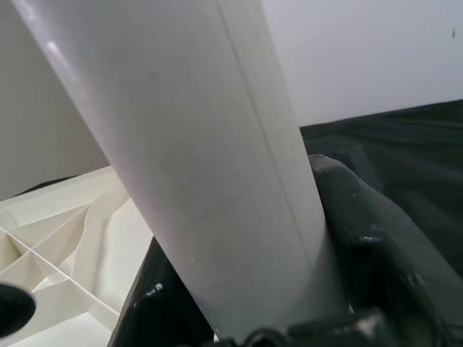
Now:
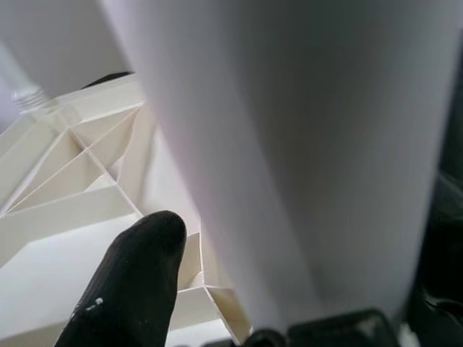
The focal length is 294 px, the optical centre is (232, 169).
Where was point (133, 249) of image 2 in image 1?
on the gripper
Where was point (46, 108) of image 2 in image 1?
out of view
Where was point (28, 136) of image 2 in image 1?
out of view
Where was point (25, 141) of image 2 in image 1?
out of view
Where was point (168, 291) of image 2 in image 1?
on the gripper
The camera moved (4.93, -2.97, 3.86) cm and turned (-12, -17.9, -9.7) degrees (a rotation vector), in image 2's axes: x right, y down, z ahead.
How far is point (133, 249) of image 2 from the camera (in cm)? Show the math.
Match in image 1: it moves with the camera, so can't triangulate
Estimated depth ≈ 7.2 cm
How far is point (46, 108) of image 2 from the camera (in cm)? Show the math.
Match in image 1: out of view, so can't triangulate
Estimated depth ≈ 35.7 cm
